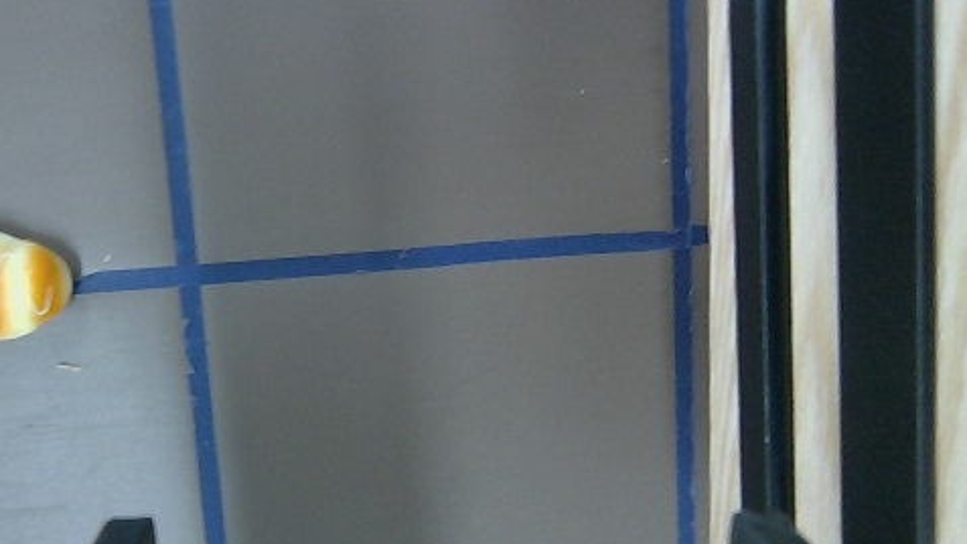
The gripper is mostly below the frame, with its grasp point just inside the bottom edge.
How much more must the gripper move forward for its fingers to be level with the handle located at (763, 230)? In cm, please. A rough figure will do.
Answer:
7 centimetres
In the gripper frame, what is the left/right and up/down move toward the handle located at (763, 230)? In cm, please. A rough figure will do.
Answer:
8 centimetres right; 4 centimetres up
